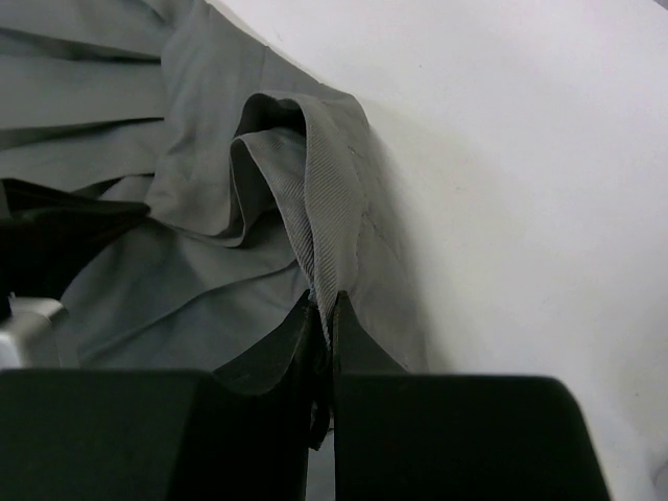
Estimate the distance from the camera to pixel (323, 73). In meters, please. Use a full sentence.

The estimated depth of pixel (323, 73) from the camera is 0.333 meters.

Kindly provide the distance between pixel (216, 167) and pixel (594, 260). In meters, please. Use a full sentence.

The distance from pixel (216, 167) to pixel (594, 260) is 0.285 meters.

Estimate, in the real 3D scene, the distance from pixel (500, 312) to pixel (249, 355). In meters, please. Use a full sentence.

Measured point to point, pixel (500, 312) and pixel (249, 355) are 0.253 meters apart.

Say which is nearer to the lens: pixel (647, 37) or pixel (98, 220). Use a full sentence.

In the comparison between pixel (647, 37) and pixel (98, 220), the closer to the camera is pixel (98, 220).

Is pixel (249, 355) or pixel (500, 312) the nearer one? Use a full sentence.

The nearer to the camera, of pixel (249, 355) and pixel (500, 312), is pixel (249, 355).

Tell me how far into the scene pixel (594, 260) sits, measured from the camera. In meters, please. Use a full sentence.

From the viewpoint of this photo, pixel (594, 260) is 0.297 meters away.

How far is pixel (216, 167) from where the picture was taken? In meters, please. Use a full sentence.

In this image, the depth of pixel (216, 167) is roughly 0.299 meters.

